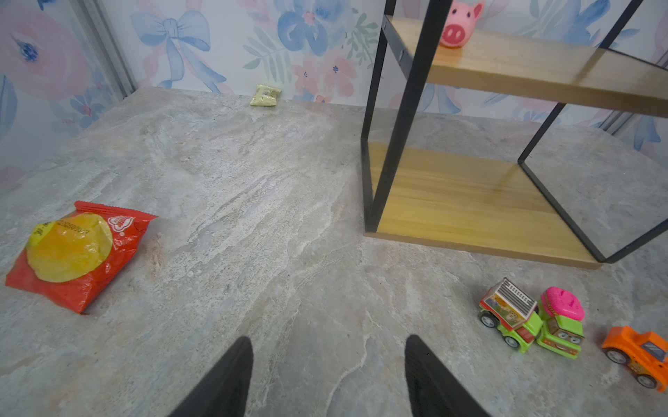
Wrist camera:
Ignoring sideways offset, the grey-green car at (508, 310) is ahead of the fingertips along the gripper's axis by 3.3 in.
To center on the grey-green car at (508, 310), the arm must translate right.
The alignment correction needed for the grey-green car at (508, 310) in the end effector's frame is 6.2 in to the right and 2.9 in down.
